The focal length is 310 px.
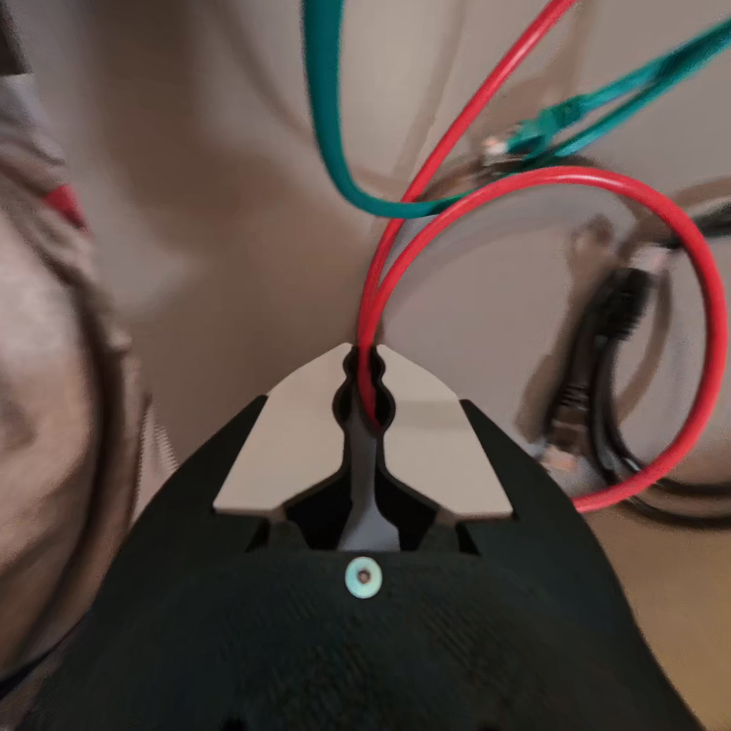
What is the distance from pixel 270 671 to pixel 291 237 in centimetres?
15.0

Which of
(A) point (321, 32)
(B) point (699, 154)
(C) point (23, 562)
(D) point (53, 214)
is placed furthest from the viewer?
(D) point (53, 214)

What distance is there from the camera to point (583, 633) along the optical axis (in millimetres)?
45

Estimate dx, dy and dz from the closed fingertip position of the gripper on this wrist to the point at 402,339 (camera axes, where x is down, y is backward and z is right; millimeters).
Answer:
(-5, -4, 18)

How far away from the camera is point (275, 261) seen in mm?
149

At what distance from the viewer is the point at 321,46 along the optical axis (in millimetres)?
46

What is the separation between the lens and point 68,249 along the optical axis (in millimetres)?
194

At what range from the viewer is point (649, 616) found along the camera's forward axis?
150 mm

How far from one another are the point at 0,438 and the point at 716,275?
1.078ft

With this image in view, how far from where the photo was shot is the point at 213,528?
0.061 meters

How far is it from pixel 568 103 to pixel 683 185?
71mm

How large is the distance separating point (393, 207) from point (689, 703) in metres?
0.271

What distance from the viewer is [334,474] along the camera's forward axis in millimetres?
72

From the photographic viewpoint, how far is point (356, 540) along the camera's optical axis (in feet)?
0.506

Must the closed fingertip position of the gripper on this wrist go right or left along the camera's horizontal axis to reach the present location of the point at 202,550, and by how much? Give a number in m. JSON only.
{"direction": "left", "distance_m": 0.030}

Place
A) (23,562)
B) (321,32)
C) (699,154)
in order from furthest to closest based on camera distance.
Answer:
(23,562) → (699,154) → (321,32)

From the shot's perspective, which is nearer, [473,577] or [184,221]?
[473,577]

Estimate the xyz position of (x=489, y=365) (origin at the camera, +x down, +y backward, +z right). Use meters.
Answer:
(0.000, -0.148, 0.060)

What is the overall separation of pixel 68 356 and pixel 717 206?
1.106ft

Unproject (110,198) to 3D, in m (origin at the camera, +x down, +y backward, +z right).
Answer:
(-0.081, -0.150, -0.125)

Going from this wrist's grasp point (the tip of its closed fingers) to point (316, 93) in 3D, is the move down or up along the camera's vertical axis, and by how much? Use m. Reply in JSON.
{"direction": "up", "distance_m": 0.041}

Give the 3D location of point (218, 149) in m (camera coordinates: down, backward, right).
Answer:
(-0.104, -0.147, -0.070)

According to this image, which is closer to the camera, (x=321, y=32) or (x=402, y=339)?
(x=321, y=32)

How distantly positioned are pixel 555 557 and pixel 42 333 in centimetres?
24.3

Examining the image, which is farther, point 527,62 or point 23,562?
point 23,562

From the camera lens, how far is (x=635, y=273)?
12.7 cm

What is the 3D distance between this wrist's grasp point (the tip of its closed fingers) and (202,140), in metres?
0.127
